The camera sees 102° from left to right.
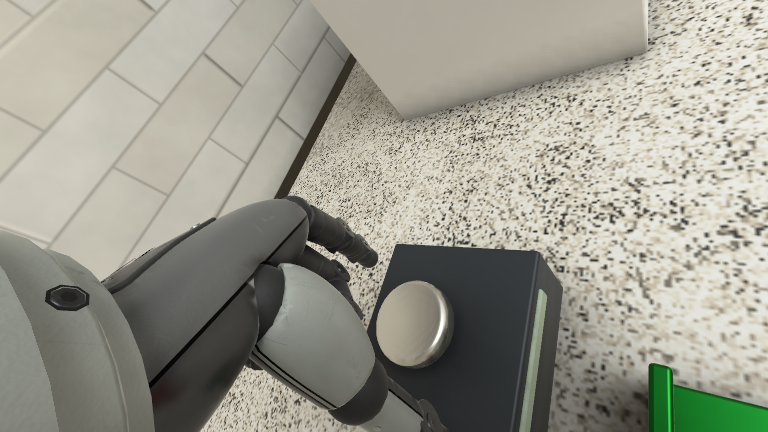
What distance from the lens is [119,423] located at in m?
0.035

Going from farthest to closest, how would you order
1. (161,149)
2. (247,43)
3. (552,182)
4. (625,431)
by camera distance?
(247,43) > (161,149) > (552,182) > (625,431)

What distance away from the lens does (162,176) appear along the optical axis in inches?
17.57

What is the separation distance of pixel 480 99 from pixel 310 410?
383 mm

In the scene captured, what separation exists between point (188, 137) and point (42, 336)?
52.4cm

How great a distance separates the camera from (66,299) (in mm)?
37

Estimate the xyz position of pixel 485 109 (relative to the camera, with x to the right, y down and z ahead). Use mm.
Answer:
(118, -124, 365)

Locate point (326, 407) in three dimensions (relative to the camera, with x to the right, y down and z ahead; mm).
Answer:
(-15, 49, 81)

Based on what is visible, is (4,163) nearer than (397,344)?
No

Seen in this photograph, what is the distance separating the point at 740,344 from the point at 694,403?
4.0 cm

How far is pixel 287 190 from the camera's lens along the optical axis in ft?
4.795

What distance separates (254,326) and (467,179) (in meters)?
0.292

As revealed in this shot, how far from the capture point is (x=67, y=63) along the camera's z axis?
0.377m

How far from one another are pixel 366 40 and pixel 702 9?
0.303m

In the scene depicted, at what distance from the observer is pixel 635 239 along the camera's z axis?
0.692ft

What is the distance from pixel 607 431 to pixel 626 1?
30.4 cm

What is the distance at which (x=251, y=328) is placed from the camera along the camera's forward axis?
0.211ft

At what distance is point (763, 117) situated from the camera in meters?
0.202

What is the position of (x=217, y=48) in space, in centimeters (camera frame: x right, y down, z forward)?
(-26.7, -26.8, 50.4)

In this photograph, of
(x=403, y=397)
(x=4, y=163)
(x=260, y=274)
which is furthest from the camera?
(x=4, y=163)

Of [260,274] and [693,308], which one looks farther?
[693,308]

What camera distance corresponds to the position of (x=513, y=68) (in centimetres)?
32.8

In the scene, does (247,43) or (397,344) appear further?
(247,43)
